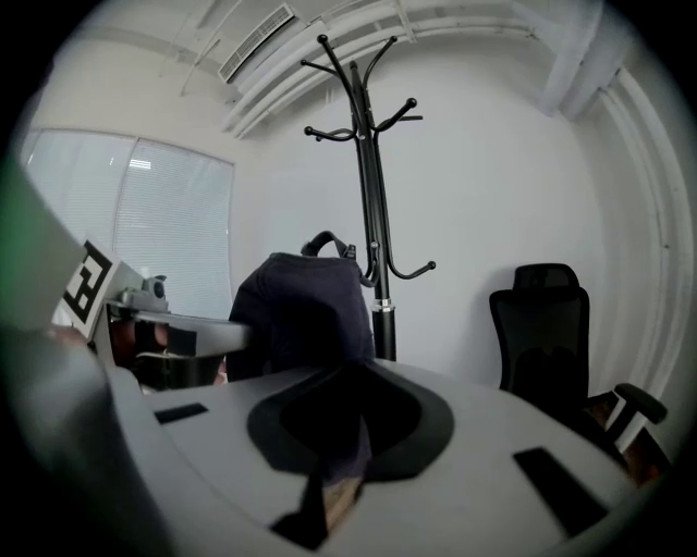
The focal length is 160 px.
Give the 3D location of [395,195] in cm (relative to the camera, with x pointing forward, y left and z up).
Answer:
(89.3, -26.1, 47.6)

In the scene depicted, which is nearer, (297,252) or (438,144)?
(438,144)

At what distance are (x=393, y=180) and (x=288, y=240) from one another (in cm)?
95.5

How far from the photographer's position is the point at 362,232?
1015 mm

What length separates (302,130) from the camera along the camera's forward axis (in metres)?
1.268

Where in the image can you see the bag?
(305,304)

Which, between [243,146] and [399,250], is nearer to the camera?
[399,250]

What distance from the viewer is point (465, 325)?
2.475 feet

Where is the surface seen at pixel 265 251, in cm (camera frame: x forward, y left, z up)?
(149.6, 84.5, 23.7)

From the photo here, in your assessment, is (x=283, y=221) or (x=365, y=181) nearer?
(x=365, y=181)

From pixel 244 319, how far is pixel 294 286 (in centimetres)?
7.3

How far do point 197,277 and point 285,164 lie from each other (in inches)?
53.09

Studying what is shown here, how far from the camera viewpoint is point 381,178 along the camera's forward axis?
0.321 metres

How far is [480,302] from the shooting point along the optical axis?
27.96 inches

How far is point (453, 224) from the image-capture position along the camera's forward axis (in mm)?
754

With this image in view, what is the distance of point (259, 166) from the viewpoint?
5.206ft

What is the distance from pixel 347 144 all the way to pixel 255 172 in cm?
128.6

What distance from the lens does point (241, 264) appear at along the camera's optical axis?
151.5cm
